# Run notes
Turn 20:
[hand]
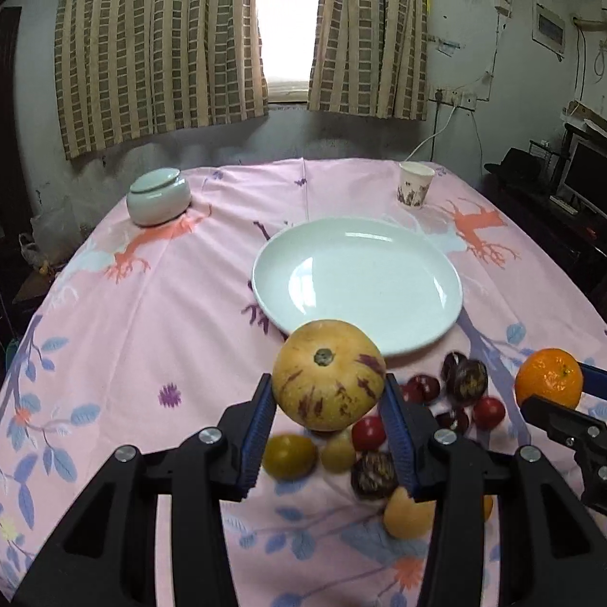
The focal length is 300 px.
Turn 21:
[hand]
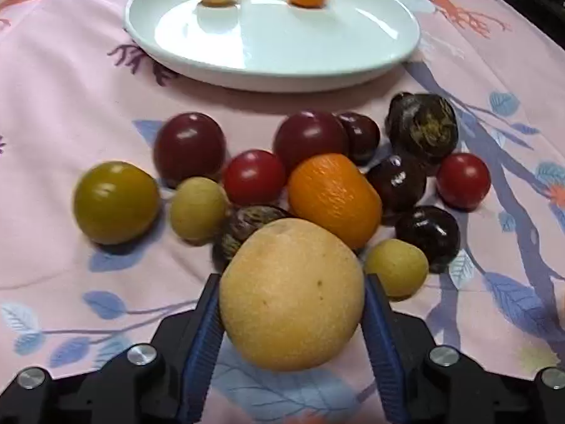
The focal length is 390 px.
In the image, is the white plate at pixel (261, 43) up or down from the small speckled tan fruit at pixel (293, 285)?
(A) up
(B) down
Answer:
(A)
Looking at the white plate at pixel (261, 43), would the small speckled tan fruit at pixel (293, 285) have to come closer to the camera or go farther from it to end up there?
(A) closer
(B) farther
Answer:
(B)
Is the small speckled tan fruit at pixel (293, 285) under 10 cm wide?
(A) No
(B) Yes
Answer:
(B)
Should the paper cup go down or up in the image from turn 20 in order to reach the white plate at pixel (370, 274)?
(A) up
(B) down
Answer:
(B)
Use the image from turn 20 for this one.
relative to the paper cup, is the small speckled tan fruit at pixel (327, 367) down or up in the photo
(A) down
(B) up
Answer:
(A)
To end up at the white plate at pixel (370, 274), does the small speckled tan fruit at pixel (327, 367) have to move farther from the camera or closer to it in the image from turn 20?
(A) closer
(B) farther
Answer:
(B)
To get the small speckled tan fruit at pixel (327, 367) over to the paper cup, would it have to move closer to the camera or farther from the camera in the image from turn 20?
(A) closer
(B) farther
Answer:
(B)
